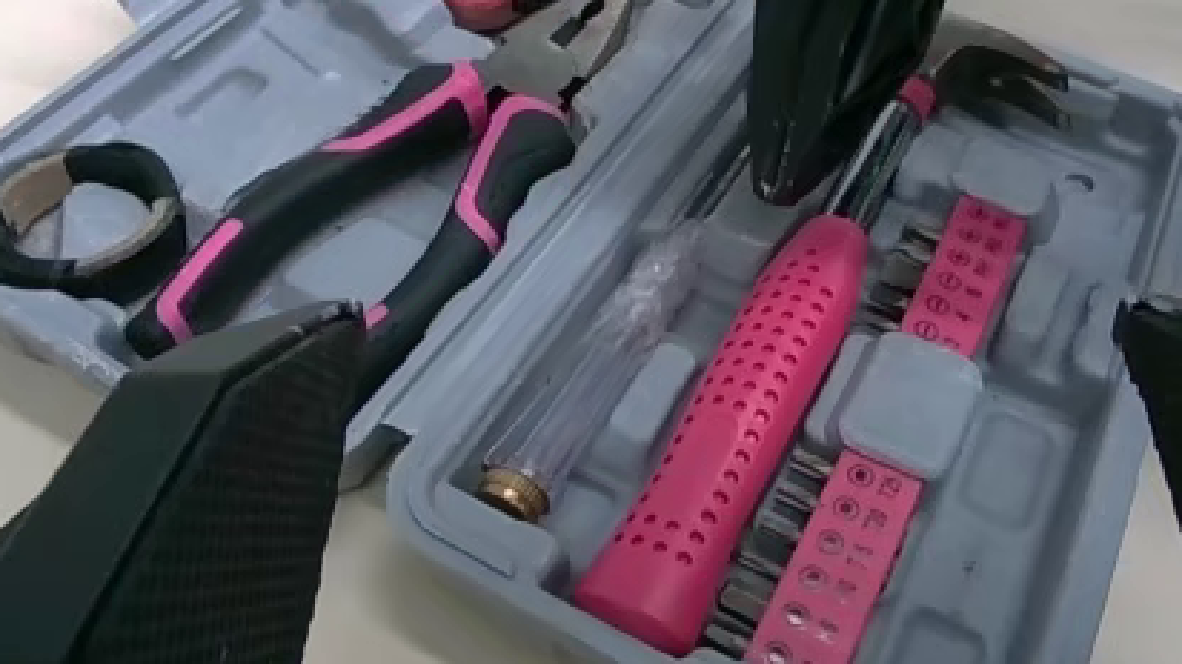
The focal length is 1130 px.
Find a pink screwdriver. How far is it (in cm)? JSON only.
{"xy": [651, 582], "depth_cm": 19.0}
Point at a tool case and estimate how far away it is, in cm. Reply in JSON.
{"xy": [250, 61], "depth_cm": 28.7}
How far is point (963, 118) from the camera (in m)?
0.285
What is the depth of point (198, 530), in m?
0.068
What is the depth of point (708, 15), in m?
0.298
